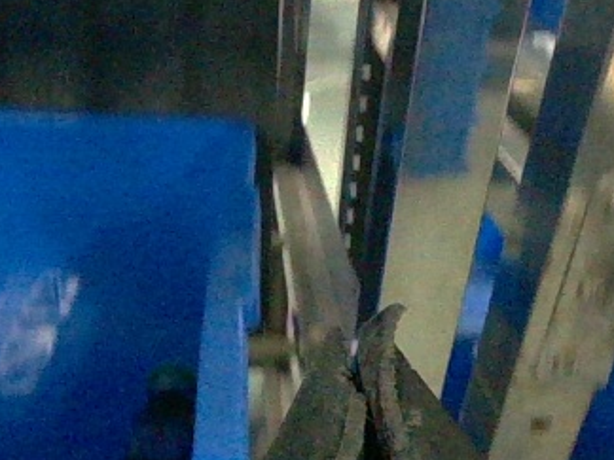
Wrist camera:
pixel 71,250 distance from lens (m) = 0.557
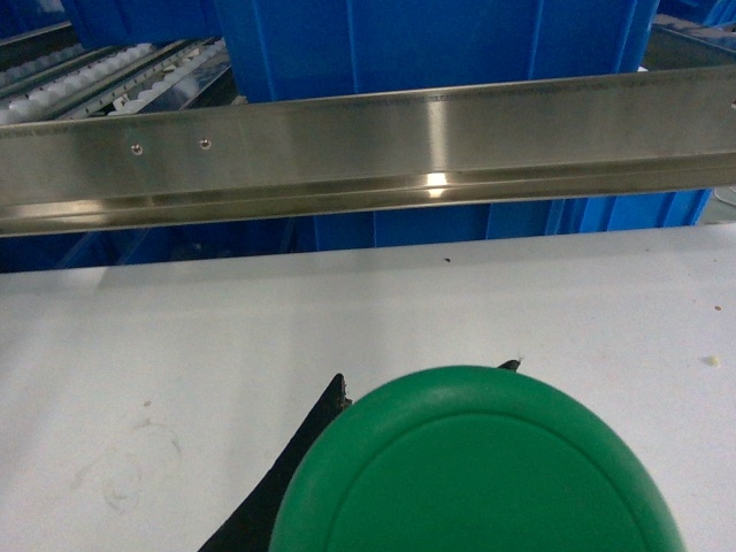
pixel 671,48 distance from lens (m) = 0.462
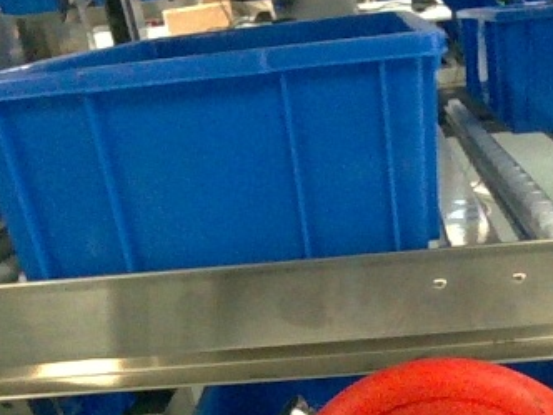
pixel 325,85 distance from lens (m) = 0.458
